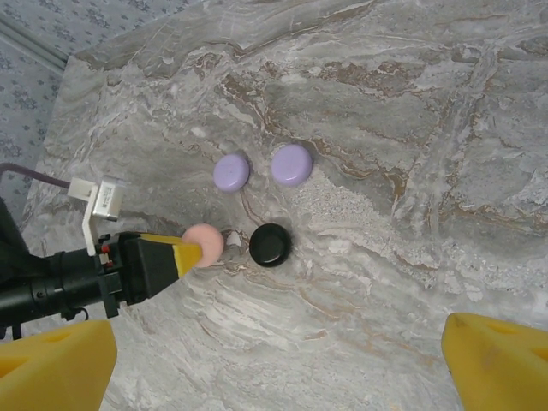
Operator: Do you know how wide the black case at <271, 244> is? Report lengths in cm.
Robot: 4.8 centimetres
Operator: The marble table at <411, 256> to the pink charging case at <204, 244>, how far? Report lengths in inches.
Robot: 8.6 inches
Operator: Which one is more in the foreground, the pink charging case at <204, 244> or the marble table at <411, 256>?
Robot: the marble table
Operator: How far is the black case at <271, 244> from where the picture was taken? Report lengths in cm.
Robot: 36.2 centimetres
